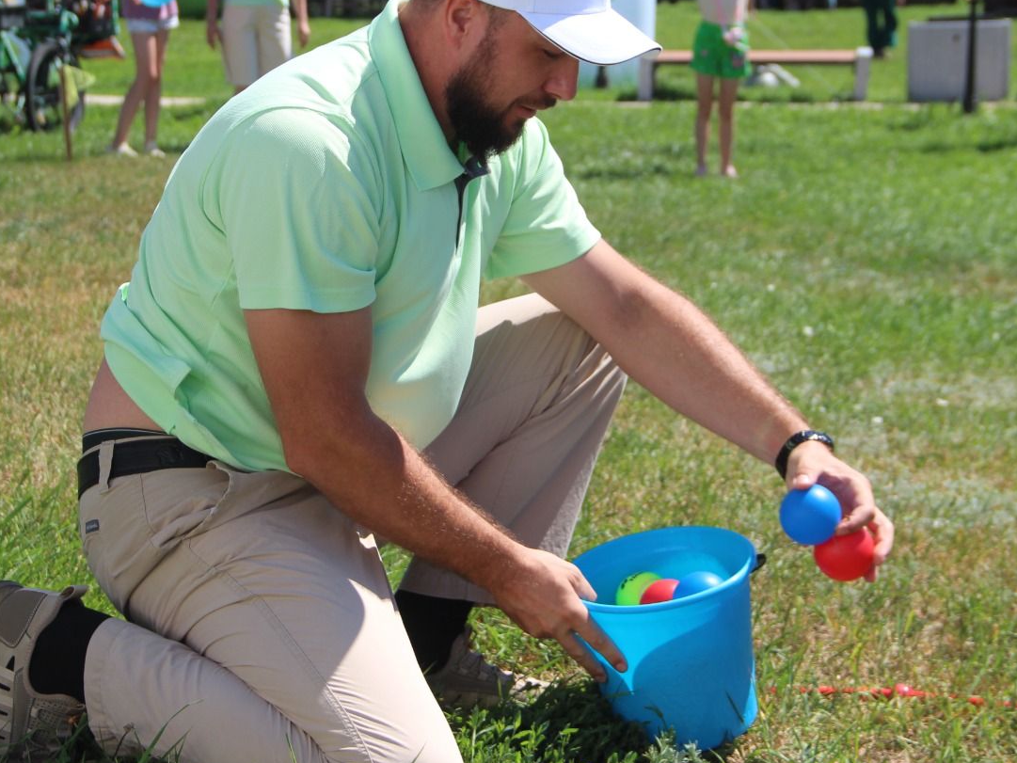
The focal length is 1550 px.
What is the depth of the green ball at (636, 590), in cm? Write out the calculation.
Opposite edges: (647, 571), (620, 606)
Real size ≈ 8.7 cm
Apparent size = √((647 − 620)² + (606 − 571)²) = 44 px
Distance from the camera = focal length × real size ÷ apparent size = 1550 × 8.7 ÷ 44 = 306.5 cm
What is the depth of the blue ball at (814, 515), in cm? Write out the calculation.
Opposite edges: (779, 515), (841, 515)
Real size ≈ 11.1 cm
Apparent size = 841 − 779 = 62 px
Distance from the camera = focal length × real size ÷ apparent size = 1550 × 11.1 ÷ 62 = 277.5 cm
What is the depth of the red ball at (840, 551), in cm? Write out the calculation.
Opposite edges: (815, 563), (875, 544)
Real size ≈ 11.3 cm
Apparent size = √((875 − 815)² + (563 − 544)²) = 63 px
Distance from the camera = focal length × real size ÷ apparent size = 1550 × 11.3 ÷ 63 = 278.0 cm
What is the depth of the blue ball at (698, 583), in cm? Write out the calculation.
Opposite edges: (673, 594), (724, 578)
Real size ≈ 10.2 cm
Apparent size = √((724 − 673)² + (594 − 578)²) = 53 px
Distance from the camera = focal length × real size ÷ apparent size = 1550 × 10.2 ÷ 53 = 298.3 cm
